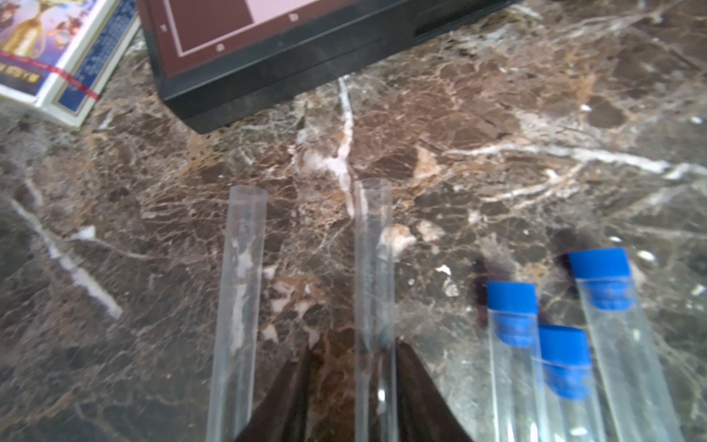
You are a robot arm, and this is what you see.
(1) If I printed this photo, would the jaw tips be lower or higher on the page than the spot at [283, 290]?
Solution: Lower.
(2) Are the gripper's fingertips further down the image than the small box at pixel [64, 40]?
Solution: Yes.
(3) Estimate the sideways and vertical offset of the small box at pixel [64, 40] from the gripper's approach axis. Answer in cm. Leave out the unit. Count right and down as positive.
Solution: -13.8, -10.4
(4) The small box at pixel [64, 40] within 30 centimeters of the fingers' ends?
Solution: Yes.
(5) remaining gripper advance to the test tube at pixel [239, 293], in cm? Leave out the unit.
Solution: 1.6
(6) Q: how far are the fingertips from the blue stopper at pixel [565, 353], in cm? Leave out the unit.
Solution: 7.5
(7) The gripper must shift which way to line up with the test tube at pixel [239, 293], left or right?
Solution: left
